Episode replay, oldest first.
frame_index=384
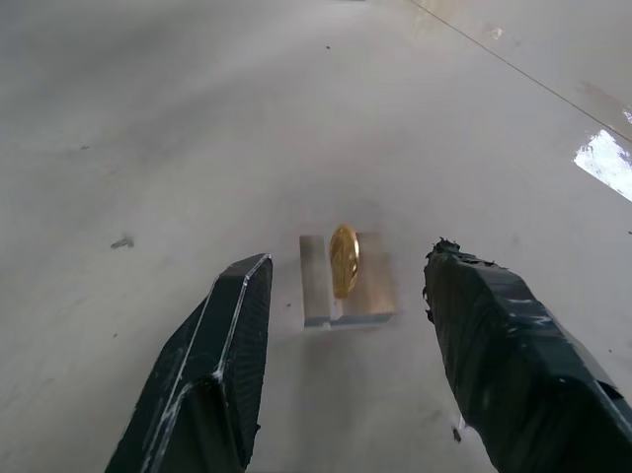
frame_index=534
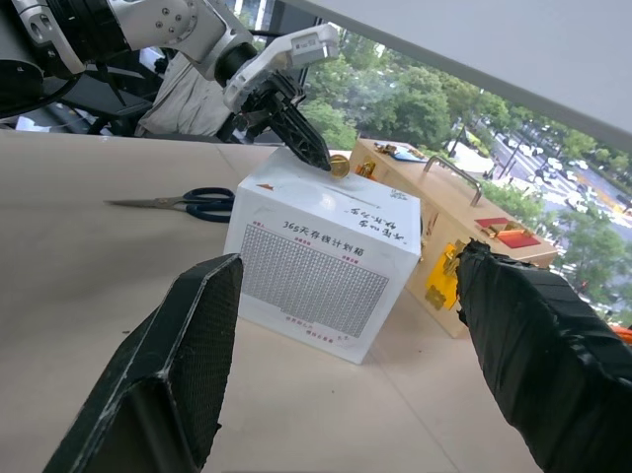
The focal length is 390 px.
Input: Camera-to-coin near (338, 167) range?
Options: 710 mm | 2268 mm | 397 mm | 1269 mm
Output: 397 mm
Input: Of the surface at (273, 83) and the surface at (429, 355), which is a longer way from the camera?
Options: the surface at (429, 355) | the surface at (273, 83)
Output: the surface at (429, 355)
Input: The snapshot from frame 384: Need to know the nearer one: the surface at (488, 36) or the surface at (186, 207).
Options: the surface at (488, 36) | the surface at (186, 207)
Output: the surface at (186, 207)
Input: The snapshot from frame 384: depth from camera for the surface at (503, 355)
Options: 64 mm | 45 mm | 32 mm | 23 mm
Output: 64 mm
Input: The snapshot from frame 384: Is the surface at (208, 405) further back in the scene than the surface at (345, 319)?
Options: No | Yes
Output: No
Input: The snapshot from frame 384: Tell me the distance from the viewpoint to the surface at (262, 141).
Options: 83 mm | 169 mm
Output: 169 mm
